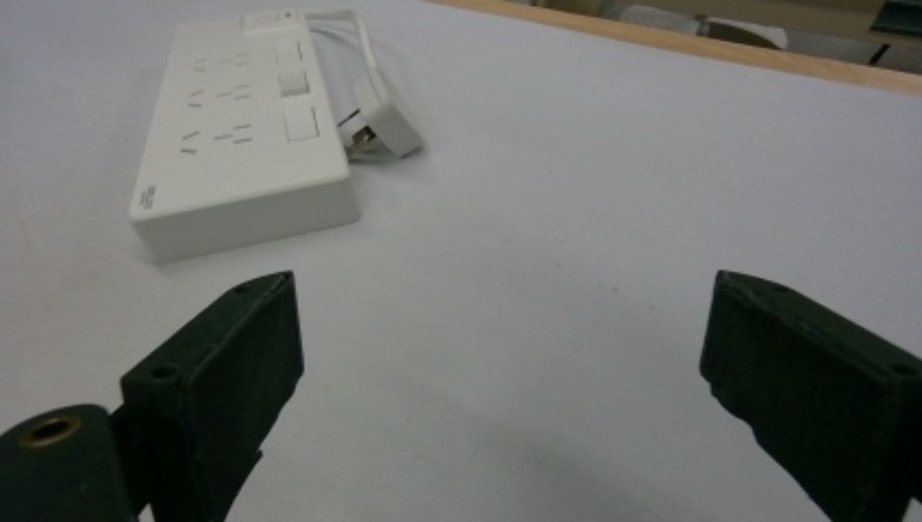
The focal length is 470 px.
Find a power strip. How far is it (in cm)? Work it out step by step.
Position in the image: (242, 185)
Opposite edges: (147, 150), (328, 111)
Span in pixels = √((328 − 147)² + (150 − 111)²) = 185 px
Physical span ≈ 8.1 cm
Distance from the camera = focal length × physical span / span in pixels = 470 × 8.1 / 185 = 20.6 cm
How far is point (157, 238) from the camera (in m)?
0.184
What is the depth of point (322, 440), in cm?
14.0
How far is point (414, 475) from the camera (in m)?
0.133
